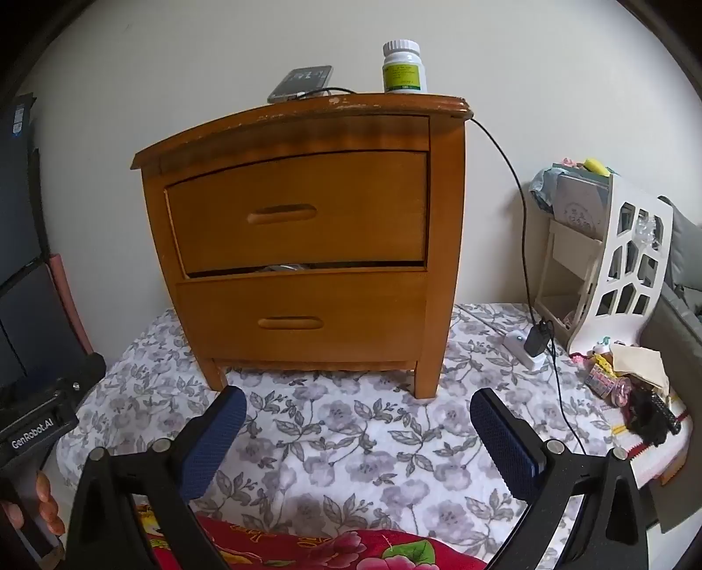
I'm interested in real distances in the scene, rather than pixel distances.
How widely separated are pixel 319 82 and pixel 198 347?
50.1cm

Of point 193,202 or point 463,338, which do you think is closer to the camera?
point 193,202

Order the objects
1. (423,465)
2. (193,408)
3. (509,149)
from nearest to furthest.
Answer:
(423,465)
(193,408)
(509,149)

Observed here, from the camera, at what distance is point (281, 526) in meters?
0.283

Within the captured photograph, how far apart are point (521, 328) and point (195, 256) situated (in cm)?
78.1

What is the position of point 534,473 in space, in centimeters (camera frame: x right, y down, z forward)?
(5.2, 4.7, 5.4)

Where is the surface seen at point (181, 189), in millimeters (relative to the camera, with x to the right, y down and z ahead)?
(-258, -178, 311)

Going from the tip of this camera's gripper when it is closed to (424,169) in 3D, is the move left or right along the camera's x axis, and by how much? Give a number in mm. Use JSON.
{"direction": "right", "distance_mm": 85}

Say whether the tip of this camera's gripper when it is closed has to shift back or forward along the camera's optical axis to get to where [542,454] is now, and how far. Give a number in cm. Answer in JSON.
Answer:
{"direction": "back", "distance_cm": 7.2}

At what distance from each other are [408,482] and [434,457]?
0.203 feet

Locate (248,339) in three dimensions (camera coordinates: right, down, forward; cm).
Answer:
(-18.3, 5.2, 43.2)

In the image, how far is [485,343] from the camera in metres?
0.609

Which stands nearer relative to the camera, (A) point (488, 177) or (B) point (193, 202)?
(B) point (193, 202)

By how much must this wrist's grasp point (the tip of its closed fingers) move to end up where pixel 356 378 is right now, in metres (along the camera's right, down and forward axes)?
(0.001, 0.106, 0.416)

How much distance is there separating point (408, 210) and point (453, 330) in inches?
16.74

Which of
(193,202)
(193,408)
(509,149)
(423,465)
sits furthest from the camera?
(509,149)

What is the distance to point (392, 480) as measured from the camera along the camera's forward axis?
35.0 cm

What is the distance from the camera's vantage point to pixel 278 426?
17.52 inches

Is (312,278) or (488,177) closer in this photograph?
(312,278)

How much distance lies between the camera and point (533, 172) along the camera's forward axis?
1.893 feet

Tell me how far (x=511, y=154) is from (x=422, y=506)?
83.0cm

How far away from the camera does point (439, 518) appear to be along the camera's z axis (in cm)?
28.4

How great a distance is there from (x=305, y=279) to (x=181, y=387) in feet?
1.414

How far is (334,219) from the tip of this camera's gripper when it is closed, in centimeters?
26.1

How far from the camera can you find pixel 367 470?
367mm

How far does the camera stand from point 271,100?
0.880 feet

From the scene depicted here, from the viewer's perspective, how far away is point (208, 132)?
24.6 cm
